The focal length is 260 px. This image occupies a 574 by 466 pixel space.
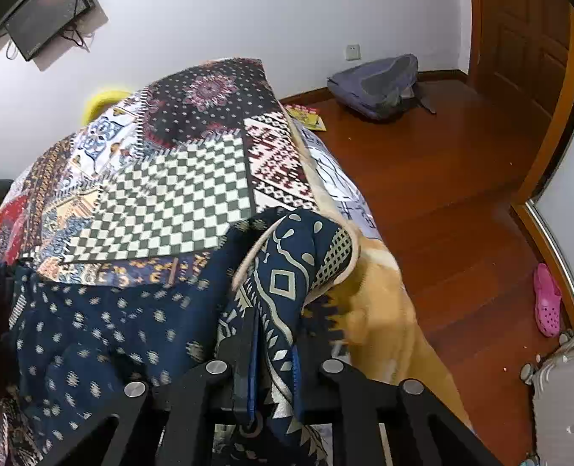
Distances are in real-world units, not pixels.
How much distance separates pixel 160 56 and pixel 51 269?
1.077 m

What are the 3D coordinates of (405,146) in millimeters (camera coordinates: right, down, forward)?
(506, -372, 997)

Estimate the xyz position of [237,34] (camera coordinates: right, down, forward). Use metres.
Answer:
(-0.198, -0.896, 0.912)

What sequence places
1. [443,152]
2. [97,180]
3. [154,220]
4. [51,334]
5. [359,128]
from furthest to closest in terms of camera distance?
[359,128]
[443,152]
[97,180]
[154,220]
[51,334]

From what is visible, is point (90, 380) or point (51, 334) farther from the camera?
point (51, 334)

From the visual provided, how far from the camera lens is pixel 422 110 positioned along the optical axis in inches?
44.08

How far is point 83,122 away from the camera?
934 millimetres

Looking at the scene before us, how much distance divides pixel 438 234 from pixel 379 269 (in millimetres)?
734

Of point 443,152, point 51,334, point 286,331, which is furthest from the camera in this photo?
point 443,152

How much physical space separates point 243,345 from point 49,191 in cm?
59.0

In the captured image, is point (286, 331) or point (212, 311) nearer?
point (286, 331)

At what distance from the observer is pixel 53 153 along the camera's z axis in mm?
441

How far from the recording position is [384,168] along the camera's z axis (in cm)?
95.4

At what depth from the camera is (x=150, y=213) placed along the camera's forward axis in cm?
32.3

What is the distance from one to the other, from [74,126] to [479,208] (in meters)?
1.858

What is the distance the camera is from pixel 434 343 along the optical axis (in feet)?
1.976

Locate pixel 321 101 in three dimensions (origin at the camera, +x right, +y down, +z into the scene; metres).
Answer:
(0.197, -0.714, 1.287)

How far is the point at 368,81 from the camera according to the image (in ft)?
3.189

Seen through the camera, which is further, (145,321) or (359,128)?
(359,128)

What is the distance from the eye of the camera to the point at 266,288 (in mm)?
109

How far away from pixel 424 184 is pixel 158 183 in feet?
2.929

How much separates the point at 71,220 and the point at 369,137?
110.2 cm

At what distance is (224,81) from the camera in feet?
1.409
